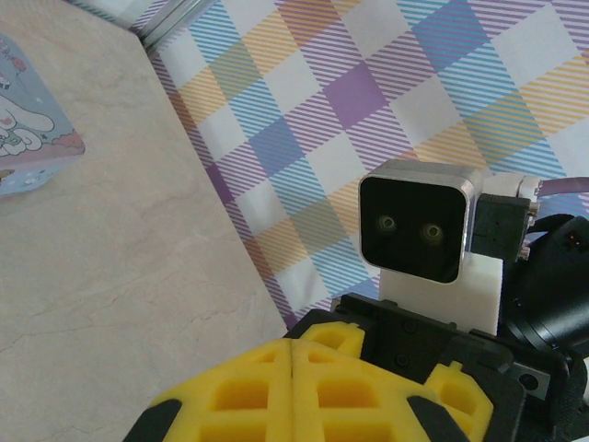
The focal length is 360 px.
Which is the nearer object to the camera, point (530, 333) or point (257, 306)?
point (530, 333)

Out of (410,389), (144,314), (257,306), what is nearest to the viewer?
(410,389)

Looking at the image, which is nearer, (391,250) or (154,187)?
(391,250)

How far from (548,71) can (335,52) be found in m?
0.34

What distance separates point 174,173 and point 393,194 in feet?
1.67

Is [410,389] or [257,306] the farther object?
[257,306]

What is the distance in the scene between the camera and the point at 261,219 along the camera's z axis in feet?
2.43

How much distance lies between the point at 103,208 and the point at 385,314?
1.274ft

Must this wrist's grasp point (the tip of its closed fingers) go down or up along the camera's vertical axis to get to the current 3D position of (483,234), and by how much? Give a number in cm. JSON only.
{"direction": "up", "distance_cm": 3.1}

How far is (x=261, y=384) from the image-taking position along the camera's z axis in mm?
69

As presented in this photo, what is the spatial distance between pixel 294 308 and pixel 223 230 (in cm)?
23.2

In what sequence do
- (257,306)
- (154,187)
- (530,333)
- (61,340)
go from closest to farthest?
1. (530,333)
2. (61,340)
3. (154,187)
4. (257,306)

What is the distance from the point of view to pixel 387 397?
0.06m

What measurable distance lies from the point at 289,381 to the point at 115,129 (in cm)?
54.1

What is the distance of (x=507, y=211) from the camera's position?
0.12 m

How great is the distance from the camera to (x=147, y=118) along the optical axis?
0.60 meters

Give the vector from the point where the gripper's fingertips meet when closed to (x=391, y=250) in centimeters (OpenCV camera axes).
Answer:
(4.2, -2.3, 5.9)

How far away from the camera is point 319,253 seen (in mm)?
709

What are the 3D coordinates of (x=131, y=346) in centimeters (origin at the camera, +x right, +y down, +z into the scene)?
(-16.7, 13.2, 37.9)

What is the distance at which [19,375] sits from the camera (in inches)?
11.22

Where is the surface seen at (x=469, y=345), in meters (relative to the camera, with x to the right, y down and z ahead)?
(0.066, 0.045, 0.131)

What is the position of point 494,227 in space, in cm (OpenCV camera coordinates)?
(7.4, 0.2, 12.9)

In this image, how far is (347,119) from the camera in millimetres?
657

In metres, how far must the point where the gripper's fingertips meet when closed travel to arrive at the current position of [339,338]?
0.05

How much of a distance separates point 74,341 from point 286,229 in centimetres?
44.9

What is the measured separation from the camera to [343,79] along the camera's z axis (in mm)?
649

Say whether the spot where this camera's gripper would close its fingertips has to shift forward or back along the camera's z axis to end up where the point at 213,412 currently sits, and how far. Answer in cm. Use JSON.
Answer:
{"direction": "back", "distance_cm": 3.3}
